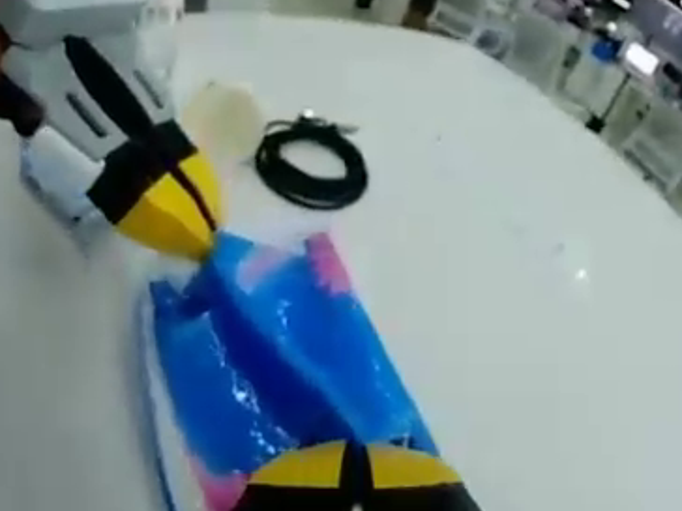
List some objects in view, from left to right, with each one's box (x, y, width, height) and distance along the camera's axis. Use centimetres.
1. beige tape roll: [182, 80, 82, 88], 29.1 cm
2. black coiled cable: [255, 118, 114, 92], 31.3 cm
3. white office chair: [504, 11, 75, 83], 259.7 cm
4. computer monitor: [622, 43, 39, 36], 214.2 cm

